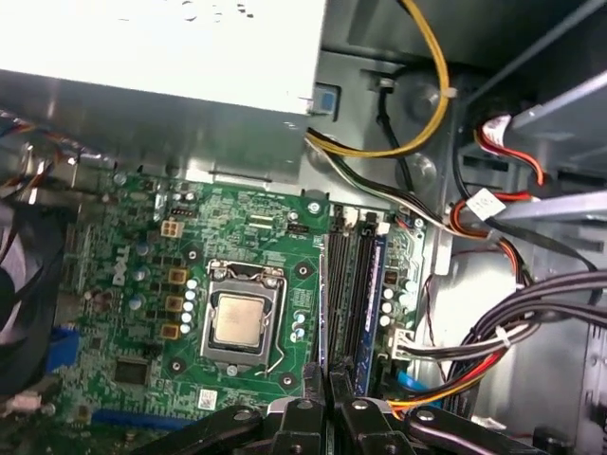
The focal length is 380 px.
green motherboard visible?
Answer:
yes
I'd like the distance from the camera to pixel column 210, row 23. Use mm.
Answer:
114 mm
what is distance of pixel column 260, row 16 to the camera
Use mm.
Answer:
115 mm
